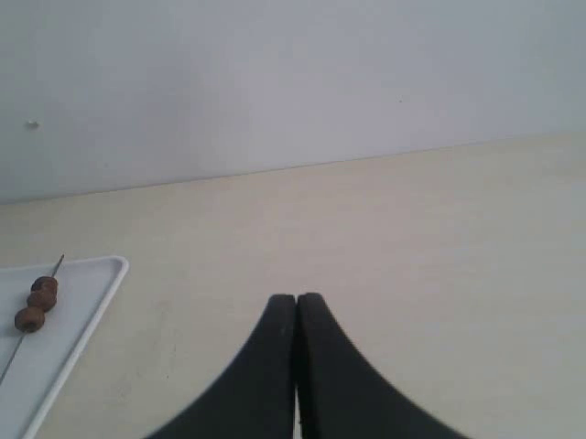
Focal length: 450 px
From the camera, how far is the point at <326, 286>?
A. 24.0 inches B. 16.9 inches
B
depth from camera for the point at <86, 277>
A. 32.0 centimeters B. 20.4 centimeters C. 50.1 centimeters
C
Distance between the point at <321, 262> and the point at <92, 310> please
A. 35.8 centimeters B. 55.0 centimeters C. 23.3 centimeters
C
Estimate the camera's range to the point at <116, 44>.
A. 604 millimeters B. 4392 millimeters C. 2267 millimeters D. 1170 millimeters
A
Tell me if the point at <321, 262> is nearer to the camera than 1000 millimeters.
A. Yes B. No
A
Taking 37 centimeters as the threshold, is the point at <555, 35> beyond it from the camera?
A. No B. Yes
B
